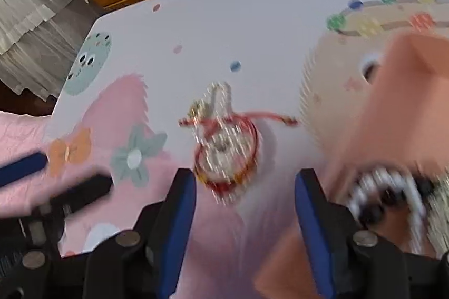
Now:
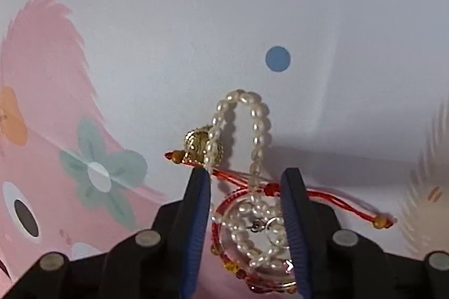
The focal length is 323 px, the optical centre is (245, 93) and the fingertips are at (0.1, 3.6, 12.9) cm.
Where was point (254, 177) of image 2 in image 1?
[222, 117]
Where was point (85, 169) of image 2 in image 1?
[125, 159]
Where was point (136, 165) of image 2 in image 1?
[160, 140]
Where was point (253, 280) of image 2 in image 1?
[216, 183]
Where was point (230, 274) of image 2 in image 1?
[202, 185]
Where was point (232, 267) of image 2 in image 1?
[204, 178]
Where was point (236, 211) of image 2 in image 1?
[211, 141]
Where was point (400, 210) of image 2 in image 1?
[299, 112]
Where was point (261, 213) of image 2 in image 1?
[225, 136]
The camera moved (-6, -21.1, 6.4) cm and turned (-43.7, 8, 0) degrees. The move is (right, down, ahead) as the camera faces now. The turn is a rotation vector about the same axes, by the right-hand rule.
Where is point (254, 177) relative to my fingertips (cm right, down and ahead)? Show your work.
In image 1: (222, 117)
Lens distortion: small
Corrected for the turn = (222, 117) rotated by (43.7, -8, 0) degrees = (159, -177)
Disparity in y = -177 − 177 = -354 px
Pixels from centre = -177 − 93 = -270 px
Depth = (focal length × move down − pixels from centre × move ahead) / disparity = (323 × (-21.1) − (-270) × 6.4) / (-354) = (-6815.3 − (-1728)) / (-354) = -5087.3 / (-354) = 14.4 cm
Right of the camera = (x − centre x) × depth / focal length = (254 − 245) × 14.4 / 323 = 0.4 cm
Down from the camera = (y − centre y) × depth / focal length = (177 − 93) × 14.4 / 323 = 3.7 cm
Offset = (right, down, depth) − fingertips = (0.4, 3.7, 14.4) − (0.1, 3.6, 12.9) = (0.3, 0.1, 1.5) cm
Is that point where the fingertips would close? maybe
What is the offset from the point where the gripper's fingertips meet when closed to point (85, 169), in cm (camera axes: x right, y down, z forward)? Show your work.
In image 1: (125, 159)
Lens distortion: noticeable, but triangulation still works here
Corrected for the turn = (125, 159) rotated by (43.7, -8, 0) degrees = (43, -116)
Disparity in y = -116 − 169 = -285 px
Pixels from centre = -116 − 93 = -209 px
Depth = (focal length × move down − pixels from centre × move ahead) / disparity = (323 × (-21.1) − (-209) × 6.4) / (-285) = (-6815.3 − (-1337.6)) / (-285) = -5477.7 / (-285) = 19.2 cm
Right of the camera ≈ -10.7 cm
Down from the camera ≈ 5.1 cm
Offset = (right, down, depth) − fingertips = (-10.7, 5.1, 19.2) − (0.1, 3.6, 12.9) = (-10.8, 1.5, 6.3) cm
Is that point where the fingertips would close? no
